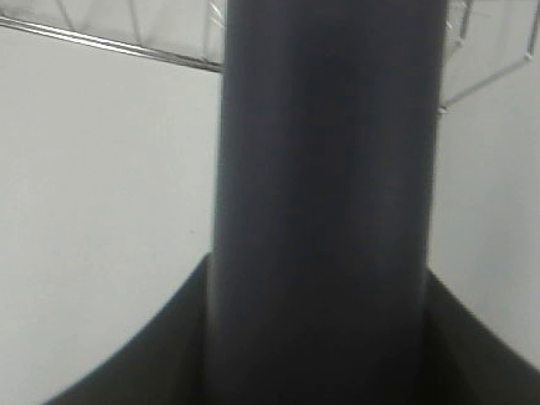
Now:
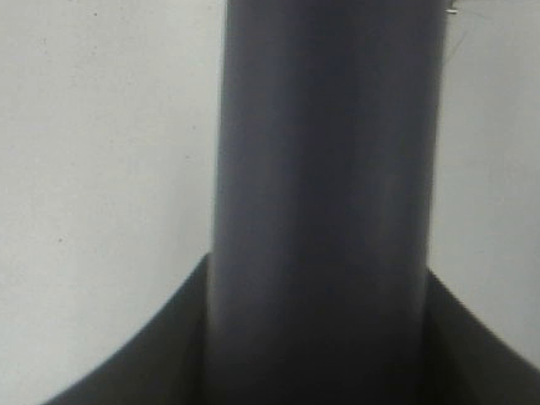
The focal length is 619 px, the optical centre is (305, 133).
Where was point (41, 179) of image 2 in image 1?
[189, 197]
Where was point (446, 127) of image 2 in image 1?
[442, 184]
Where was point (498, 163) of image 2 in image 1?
[474, 210]
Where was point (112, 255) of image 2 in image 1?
hidden
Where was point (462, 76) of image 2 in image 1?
[454, 153]
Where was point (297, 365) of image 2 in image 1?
moved
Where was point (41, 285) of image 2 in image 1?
[183, 265]
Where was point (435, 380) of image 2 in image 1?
on the gripper
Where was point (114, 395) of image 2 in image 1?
on the gripper
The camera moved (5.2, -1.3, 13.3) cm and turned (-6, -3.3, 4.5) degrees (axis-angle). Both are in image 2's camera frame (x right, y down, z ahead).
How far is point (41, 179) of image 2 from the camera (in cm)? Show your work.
Same point in image 1: (189, 197)
Lens distortion: small
Without the rotation = (189, 197) rotated by (6, 3.3, -4.5) degrees = (229, 139)
Shift in x = 229 − 41 = 188 px
Pixels from centre = 229 − 305 = -76 px
Depth = (focal length × move right − pixels from centre × move ahead) / shift = (619 × 5.2 − (-76) × 13.3) / 188 = (3218.8 − (-1010.8)) / 188 = 4229.6 / 188 = 22.5 cm
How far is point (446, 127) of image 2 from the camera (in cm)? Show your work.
Same point in image 1: (442, 184)
Lens distortion: small
Without the rotation = (442, 184) rotated by (6, 3.3, -4.5) degrees = (481, 107)
Shift in x = 481 − 446 = 35 px
Pixels from centre = 481 − 305 = 176 px
Depth = (focal length × move right − pixels from centre × move ahead) / shift = (619 × 5.2 − 176 × 13.3) / 35 = (3218.8 − 2340.8) / 35 = 878 / 35 = 25.1 cm
